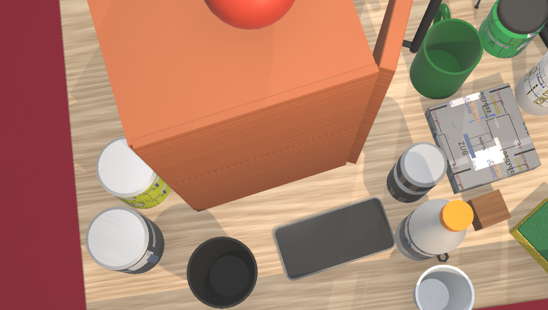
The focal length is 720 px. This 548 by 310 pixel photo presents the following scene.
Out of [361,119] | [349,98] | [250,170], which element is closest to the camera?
[349,98]

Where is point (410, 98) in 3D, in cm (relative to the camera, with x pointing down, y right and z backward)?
(-7.6, 18.3, -96.9)

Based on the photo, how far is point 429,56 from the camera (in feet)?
3.203

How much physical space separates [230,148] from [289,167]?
7.49 inches

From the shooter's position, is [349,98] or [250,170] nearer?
[349,98]

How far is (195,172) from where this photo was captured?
2.357ft

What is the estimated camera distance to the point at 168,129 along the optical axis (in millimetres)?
569

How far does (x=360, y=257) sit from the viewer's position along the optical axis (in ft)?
3.016

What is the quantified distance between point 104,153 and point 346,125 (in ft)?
0.997

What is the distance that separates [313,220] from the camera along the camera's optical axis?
3.052ft

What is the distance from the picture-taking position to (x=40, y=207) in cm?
185.1

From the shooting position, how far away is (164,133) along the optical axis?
568 millimetres

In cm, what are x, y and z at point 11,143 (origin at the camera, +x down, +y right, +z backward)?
(-3.1, -68.9, -188.8)

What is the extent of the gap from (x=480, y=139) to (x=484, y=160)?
28mm

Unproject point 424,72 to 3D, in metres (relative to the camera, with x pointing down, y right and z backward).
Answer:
(-0.104, 0.188, -0.904)

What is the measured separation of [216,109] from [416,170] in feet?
1.057

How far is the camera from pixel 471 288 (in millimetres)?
836

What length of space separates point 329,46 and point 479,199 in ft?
1.344

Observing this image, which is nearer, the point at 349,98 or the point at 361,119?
the point at 349,98

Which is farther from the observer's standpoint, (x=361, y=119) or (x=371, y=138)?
(x=371, y=138)

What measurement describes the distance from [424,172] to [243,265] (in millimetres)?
268

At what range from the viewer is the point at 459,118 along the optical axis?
0.928 metres

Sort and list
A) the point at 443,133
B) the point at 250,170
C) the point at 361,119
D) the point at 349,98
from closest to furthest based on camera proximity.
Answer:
1. the point at 349,98
2. the point at 361,119
3. the point at 250,170
4. the point at 443,133
